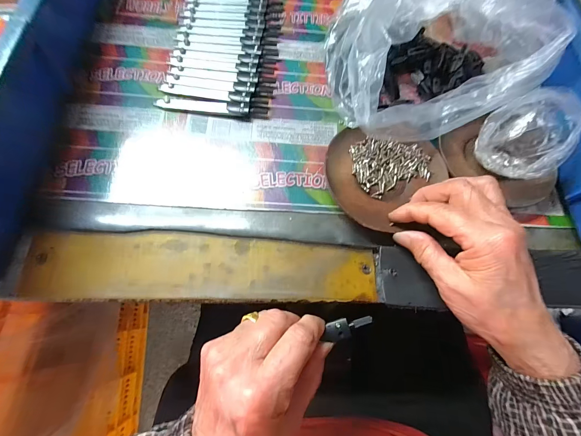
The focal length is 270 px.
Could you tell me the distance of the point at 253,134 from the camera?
0.277 m

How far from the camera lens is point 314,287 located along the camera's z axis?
0.753ft

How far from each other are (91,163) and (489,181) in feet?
1.119

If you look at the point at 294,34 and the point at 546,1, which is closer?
the point at 546,1

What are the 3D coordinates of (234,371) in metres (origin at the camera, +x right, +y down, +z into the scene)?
(-0.031, 0.086, 0.151)

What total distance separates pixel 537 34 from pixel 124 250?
423 mm

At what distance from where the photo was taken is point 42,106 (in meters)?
0.232

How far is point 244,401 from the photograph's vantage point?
139 millimetres

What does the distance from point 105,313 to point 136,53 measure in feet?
1.400

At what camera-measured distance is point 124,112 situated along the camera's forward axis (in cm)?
27.3

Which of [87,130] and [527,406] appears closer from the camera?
[527,406]

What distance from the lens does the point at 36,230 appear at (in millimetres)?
228

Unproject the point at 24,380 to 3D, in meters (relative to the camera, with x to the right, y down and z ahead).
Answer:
(-0.376, 0.229, 0.381)

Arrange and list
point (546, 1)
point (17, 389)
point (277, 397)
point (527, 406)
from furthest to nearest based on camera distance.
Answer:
point (17, 389) > point (546, 1) > point (527, 406) > point (277, 397)

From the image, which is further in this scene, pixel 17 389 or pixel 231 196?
pixel 17 389

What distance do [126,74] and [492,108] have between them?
1.215 feet

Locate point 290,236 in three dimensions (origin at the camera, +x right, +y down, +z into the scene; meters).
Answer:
(0.000, 0.016, 0.239)

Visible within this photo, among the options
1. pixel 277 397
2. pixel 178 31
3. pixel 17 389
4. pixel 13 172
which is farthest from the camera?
pixel 17 389

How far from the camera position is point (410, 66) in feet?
1.024

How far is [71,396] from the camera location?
467 mm

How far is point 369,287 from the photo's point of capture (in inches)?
9.16

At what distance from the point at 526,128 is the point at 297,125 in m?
0.222

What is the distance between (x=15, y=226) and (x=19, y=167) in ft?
0.155
